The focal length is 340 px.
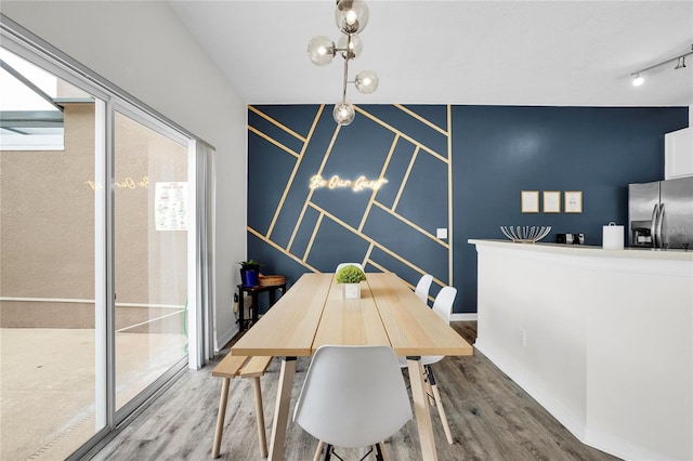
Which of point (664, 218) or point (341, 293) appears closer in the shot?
point (341, 293)

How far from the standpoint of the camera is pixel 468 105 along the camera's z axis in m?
4.58

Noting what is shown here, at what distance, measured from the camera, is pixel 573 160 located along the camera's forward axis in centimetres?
462

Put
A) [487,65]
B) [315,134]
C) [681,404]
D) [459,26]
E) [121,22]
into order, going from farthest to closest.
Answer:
[315,134] → [487,65] → [459,26] → [121,22] → [681,404]

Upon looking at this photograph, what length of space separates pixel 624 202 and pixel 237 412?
5.31 metres

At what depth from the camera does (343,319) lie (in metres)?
1.74

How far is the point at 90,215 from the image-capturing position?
6.47 ft

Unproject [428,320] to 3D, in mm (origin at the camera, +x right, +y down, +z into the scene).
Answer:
(413, 457, 1713)

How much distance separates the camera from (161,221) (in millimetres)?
2836

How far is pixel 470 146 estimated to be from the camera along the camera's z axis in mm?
4586

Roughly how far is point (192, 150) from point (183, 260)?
1.02 metres

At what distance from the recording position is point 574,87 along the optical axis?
13.1 ft

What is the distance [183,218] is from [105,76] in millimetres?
1434

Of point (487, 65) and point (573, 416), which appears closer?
point (573, 416)

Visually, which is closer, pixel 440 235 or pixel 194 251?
pixel 194 251

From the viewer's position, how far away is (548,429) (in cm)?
212

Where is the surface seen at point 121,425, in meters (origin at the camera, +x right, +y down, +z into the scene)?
(-1.39, 1.21, 2.10)

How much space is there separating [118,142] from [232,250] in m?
2.00

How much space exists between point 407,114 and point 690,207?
3388 millimetres

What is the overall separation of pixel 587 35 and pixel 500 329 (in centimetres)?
269

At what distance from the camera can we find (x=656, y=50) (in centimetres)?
318

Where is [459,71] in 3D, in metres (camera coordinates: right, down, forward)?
(1.21, -1.70, 3.63)

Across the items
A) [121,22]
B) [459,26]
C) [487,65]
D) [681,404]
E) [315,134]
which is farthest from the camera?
[315,134]
